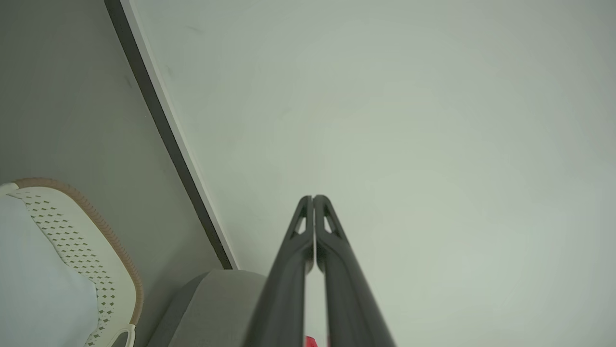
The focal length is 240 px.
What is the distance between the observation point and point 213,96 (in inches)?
23.91

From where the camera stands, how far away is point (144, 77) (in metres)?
0.586

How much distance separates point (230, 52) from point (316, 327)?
120.5 cm

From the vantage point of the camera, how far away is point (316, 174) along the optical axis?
710 millimetres

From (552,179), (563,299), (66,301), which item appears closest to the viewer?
(66,301)

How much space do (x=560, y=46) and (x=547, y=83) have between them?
0.080 metres

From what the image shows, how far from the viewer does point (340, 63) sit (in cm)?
54.7

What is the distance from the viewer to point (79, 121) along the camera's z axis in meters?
0.449

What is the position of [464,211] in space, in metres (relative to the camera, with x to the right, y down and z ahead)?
(0.496, 0.088, 0.742)

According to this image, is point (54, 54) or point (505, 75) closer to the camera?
point (54, 54)

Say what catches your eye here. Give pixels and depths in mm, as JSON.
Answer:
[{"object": "basket", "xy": [96, 241], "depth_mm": 362}]

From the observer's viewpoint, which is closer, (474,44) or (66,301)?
(66,301)

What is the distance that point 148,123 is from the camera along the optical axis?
62.9cm

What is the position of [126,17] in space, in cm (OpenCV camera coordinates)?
(-42.0, -38.5, 51.4)

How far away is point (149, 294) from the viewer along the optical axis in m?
0.601

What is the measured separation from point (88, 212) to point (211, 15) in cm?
46.8

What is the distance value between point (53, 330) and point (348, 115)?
0.714 metres

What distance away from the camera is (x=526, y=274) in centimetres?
87.3
